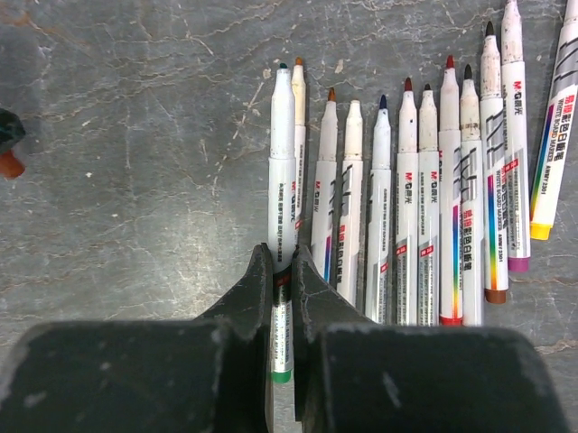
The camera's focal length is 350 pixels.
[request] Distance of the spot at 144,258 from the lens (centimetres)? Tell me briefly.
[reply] 19 cm.
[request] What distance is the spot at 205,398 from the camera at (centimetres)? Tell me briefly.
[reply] I'd estimate 3 cm.
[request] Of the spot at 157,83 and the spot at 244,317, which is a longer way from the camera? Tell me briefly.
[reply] The spot at 157,83, I'd say.
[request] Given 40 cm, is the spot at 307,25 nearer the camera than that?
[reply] Yes
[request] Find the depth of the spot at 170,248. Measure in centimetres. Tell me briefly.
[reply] Maybe 19 cm.
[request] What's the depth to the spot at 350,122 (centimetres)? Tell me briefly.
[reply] I'd estimate 17 cm.
